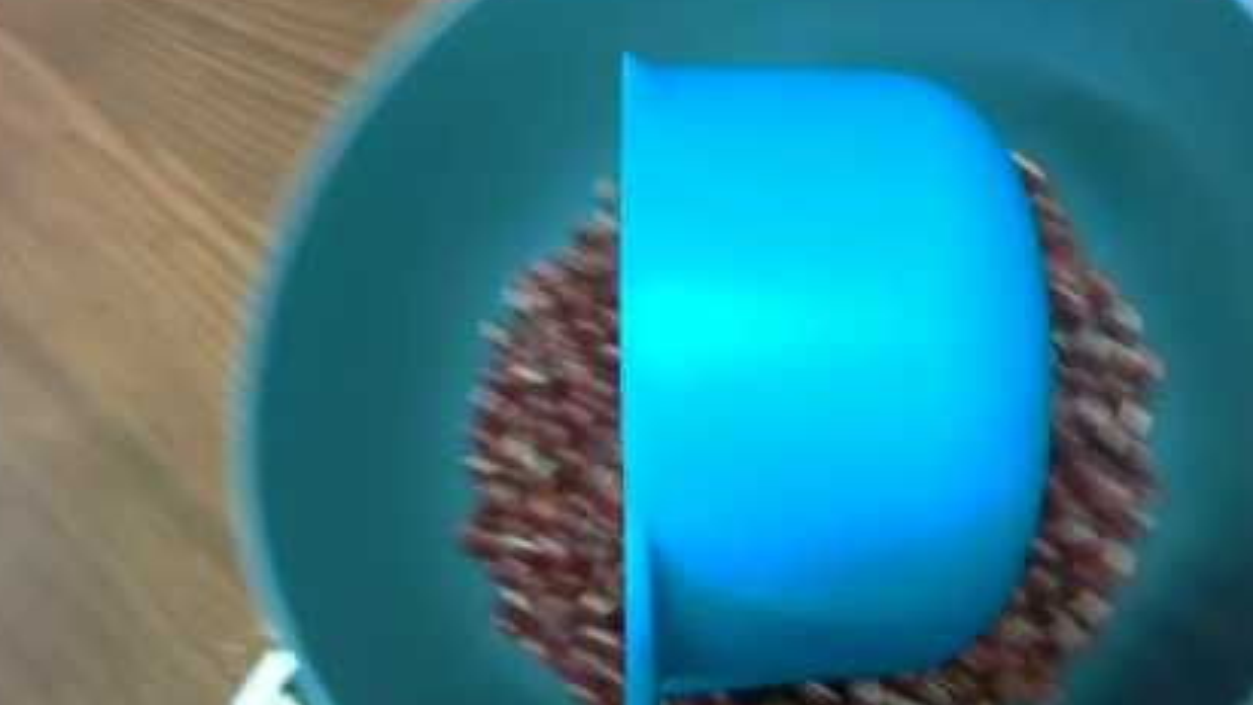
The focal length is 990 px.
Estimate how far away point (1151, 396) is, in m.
0.176
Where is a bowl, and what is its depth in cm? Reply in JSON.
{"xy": [1059, 10], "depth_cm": 16.2}
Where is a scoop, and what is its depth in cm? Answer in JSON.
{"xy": [828, 271], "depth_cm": 10.0}
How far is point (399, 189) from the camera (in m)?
0.183
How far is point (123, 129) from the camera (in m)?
0.330
